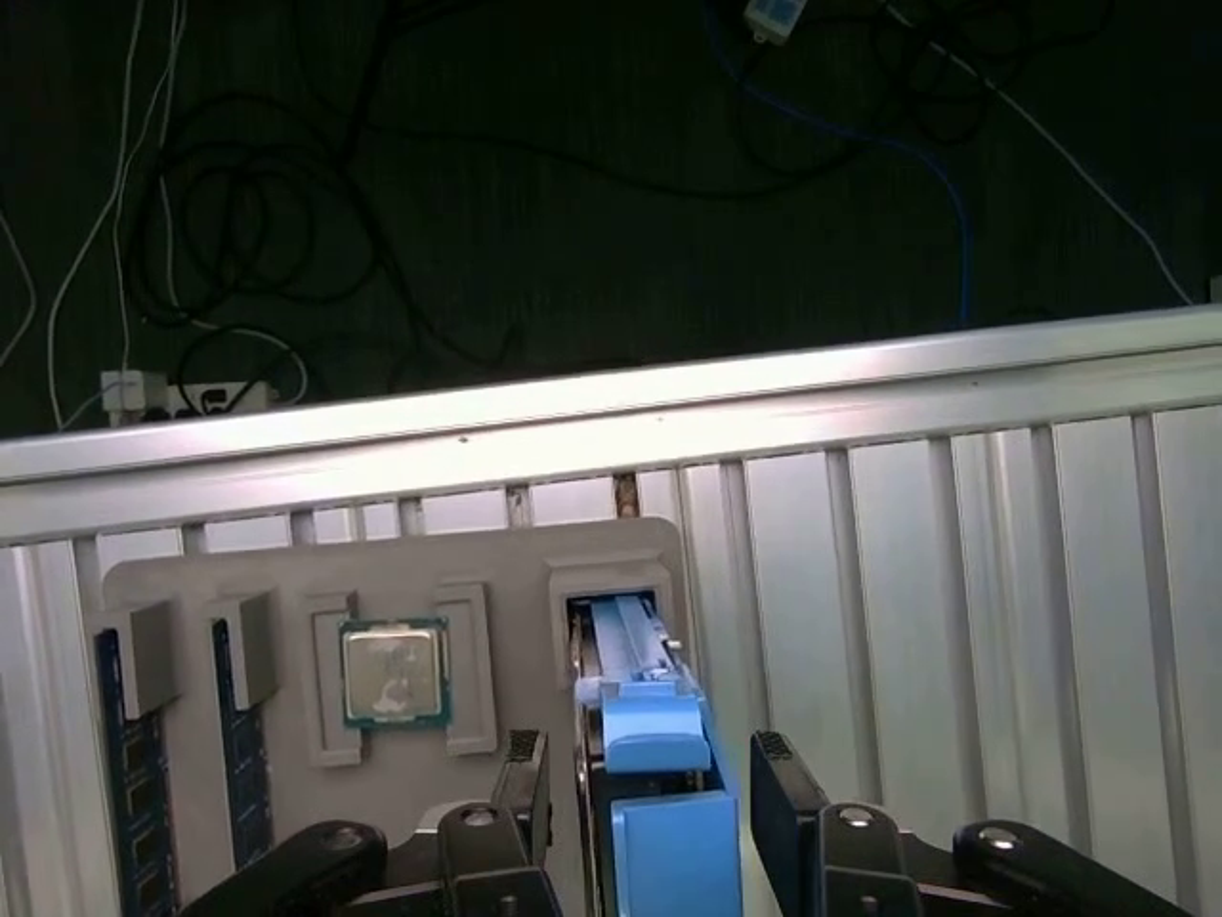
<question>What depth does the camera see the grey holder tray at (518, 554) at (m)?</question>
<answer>0.27 m</answer>
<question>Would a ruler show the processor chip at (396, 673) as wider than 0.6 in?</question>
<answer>yes</answer>
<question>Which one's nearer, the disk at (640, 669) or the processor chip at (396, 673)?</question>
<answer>the disk</answer>
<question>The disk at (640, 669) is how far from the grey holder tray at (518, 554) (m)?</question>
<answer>0.12 m</answer>
